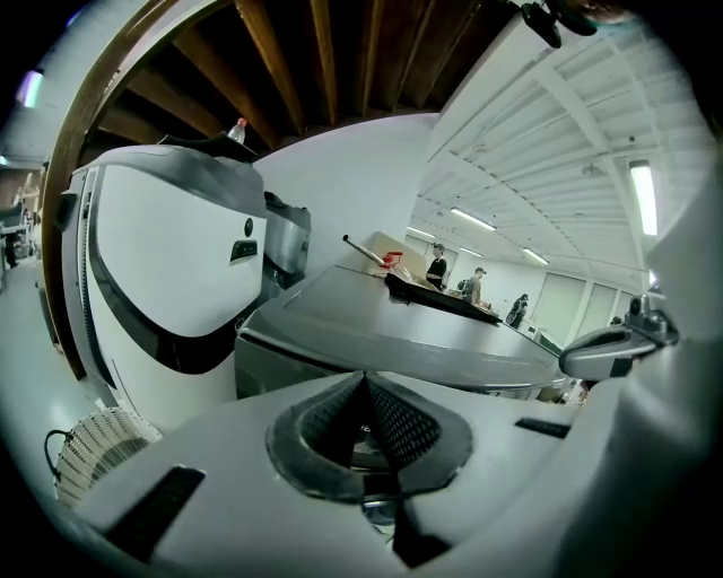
The 3D distance between the machine at 394,322 and the spot at 394,152 comes to 1.642 m.
Looking at the machine at 394,322 and the spot at 430,165, the one further back is the spot at 430,165.
Relative to the camera, the spot at 313,311 sits at a depth of 0.190 m.
The distance between the lens and the spot at 499,257 is 4.171 m.
Measured from the camera, the spot at 429,195 is 3.197 m away.
